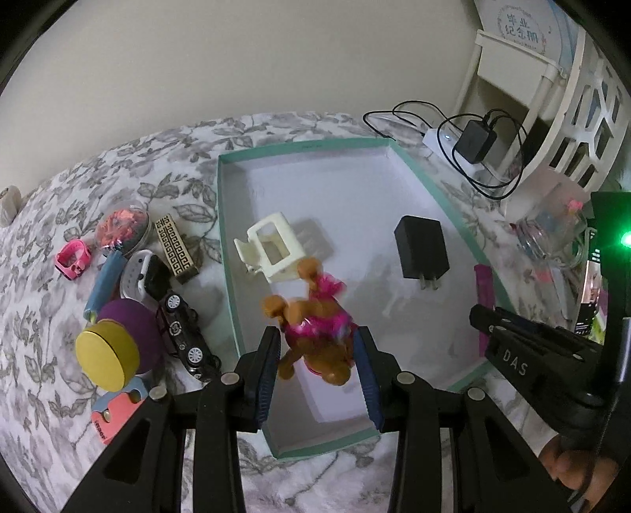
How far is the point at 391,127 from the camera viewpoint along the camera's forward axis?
0.37 metres

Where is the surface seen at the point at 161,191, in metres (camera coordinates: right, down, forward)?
(-0.188, -0.099, 0.245)

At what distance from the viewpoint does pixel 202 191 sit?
246mm

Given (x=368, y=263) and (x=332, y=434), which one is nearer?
(x=332, y=434)

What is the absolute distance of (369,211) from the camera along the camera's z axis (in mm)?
244

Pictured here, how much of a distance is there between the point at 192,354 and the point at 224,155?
21.4cm

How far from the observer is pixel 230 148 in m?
0.29

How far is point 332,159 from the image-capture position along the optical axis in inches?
11.31

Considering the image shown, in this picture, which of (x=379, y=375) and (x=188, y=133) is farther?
(x=188, y=133)

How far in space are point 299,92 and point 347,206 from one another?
307mm

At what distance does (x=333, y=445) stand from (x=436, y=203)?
25.6 centimetres

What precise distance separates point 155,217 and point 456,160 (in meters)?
0.40

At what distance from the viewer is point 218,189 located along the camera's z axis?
210 mm

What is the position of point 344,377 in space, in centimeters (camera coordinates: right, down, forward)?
(1.4, 5.2, 11.0)

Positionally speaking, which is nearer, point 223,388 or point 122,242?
point 223,388

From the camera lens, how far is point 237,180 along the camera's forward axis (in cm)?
25.5

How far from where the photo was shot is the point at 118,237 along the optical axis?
0.18 m
